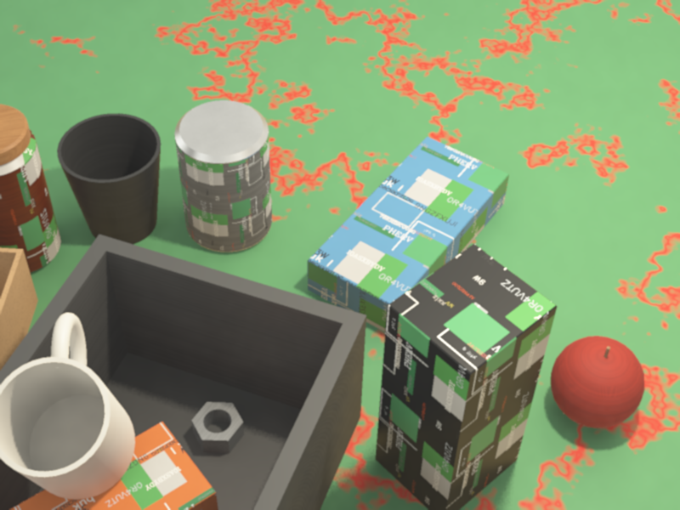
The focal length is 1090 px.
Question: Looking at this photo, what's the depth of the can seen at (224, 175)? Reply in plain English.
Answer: Around 84.8 cm.

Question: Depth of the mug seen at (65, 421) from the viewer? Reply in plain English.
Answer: The depth is 68.6 cm.

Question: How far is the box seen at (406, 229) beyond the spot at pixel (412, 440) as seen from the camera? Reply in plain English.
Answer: By about 16.6 cm.

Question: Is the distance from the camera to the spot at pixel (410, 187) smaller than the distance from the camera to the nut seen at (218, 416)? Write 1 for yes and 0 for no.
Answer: 0

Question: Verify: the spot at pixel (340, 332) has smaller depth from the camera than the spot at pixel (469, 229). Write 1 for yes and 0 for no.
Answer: 1

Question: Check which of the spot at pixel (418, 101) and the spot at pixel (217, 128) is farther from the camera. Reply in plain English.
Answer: The spot at pixel (418, 101), it's more distant.

